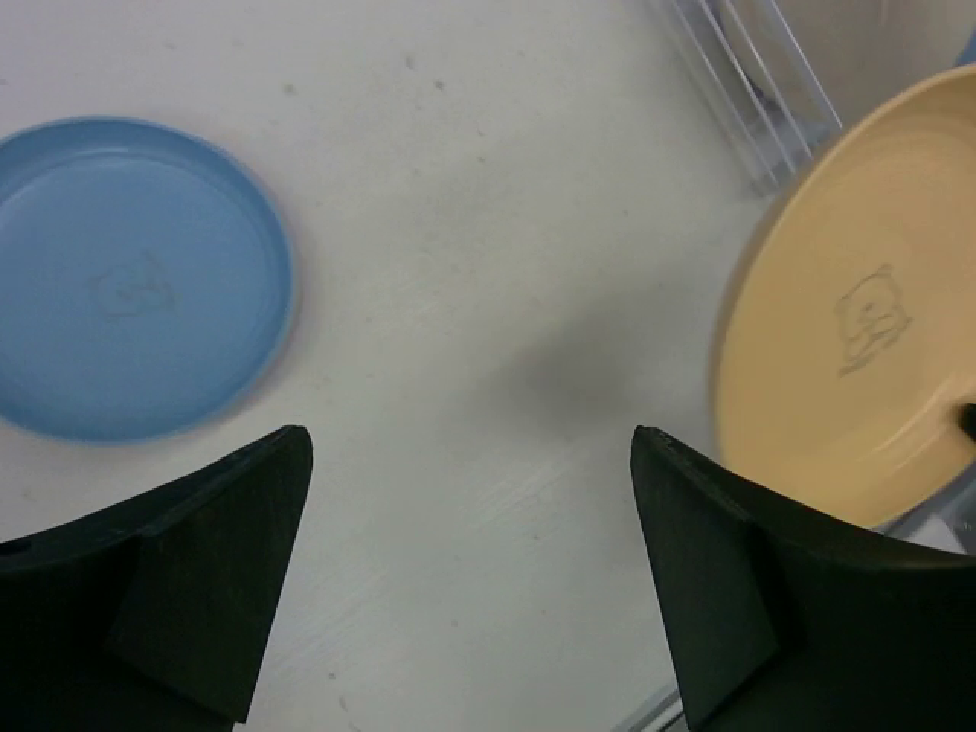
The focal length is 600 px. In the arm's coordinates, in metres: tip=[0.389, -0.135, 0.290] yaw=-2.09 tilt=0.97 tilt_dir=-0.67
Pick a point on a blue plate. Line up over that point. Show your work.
Blue plate: at (147, 290)
Going straight down, the gripper lands at: (399, 424)
Gap right in the picture ≈ -0.158 m
Gap up in the picture ≈ 0.086 m
Picture right, in the arm's axes = (cos(yaw), sin(yaw)) = (cos(-2.09), sin(-2.09)) = (-0.496, -0.868)
Picture up, in the arm's axes = (-sin(yaw), cos(yaw)) = (0.868, -0.496)
Move = gap right × picture right + gap up × picture up = -0.158 × (-0.496, -0.868) + 0.086 × (0.868, -0.496) = (0.153, 0.094) m
New position = tip + move = (0.389, -0.135) + (0.153, 0.094) = (0.542, -0.041) m
Length of the move = √(0.153² + 0.094²) = 0.180 m
Lined up to begin with (within 0.02 m)? 0.180 ≥ 0.02, so no
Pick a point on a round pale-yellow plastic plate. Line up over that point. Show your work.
Round pale-yellow plastic plate: at (845, 365)
Going straight down, the gripper lands at: (399, 424)
Gap right in the picture ≈ 0.192 m
Gap up in the picture ≈ 0.028 m
Picture right, in the arm's axes = (cos(yaw), sin(yaw)) = (cos(-2.09), sin(-2.09)) = (-0.496, -0.868)
Picture up, in the arm's axes = (-sin(yaw), cos(yaw)) = (0.868, -0.496)
Move = gap right × picture right + gap up × picture up = 0.192 × (-0.496, -0.868) + 0.028 × (0.868, -0.496) = (-0.071, -0.181) m
New position = tip + move = (0.389, -0.135) + (-0.071, -0.181) = (0.318, -0.316) m
Length of the move = √((-0.071)² + (-0.181)²) = 0.194 m
Lined up to begin with (within 0.02 m)? 0.194 ≥ 0.02, so no
